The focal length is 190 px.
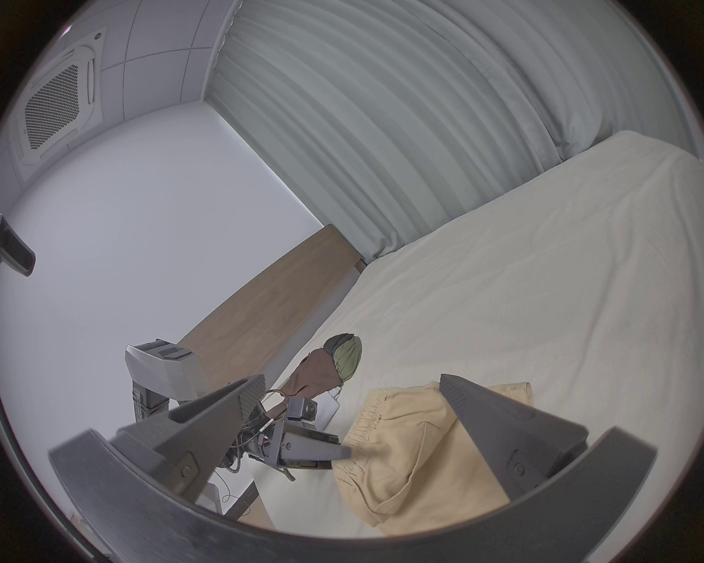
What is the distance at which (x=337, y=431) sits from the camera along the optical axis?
386 millimetres

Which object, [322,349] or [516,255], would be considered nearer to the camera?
[516,255]

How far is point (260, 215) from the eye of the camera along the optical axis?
4.194 ft

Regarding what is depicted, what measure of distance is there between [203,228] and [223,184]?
415 millimetres

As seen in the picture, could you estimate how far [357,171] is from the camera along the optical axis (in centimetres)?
116.8

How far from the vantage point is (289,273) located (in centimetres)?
119.8

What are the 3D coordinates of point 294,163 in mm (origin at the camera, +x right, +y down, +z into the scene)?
(-439, -922, 1305)

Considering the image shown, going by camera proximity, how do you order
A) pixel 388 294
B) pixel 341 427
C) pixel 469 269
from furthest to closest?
pixel 388 294
pixel 469 269
pixel 341 427

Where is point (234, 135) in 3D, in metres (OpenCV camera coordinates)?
(-1.089, -1.363, 1.323)

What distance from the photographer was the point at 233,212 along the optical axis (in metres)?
1.162

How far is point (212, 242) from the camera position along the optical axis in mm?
1024

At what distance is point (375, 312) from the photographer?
78.5 centimetres

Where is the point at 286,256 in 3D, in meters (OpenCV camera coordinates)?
(-0.430, -0.172, 1.228)

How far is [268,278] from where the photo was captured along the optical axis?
1109 millimetres

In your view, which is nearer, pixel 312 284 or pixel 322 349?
pixel 322 349

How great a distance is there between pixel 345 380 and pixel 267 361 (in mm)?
596

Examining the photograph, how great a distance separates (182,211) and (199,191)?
0.200 m

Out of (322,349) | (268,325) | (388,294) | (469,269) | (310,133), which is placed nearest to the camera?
(469,269)

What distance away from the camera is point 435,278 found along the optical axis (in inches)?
26.15

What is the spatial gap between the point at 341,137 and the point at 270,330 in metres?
1.288

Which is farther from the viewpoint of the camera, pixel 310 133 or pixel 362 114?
pixel 310 133

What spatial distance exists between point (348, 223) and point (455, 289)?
1.086 metres

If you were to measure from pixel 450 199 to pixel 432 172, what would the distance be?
19.0 cm
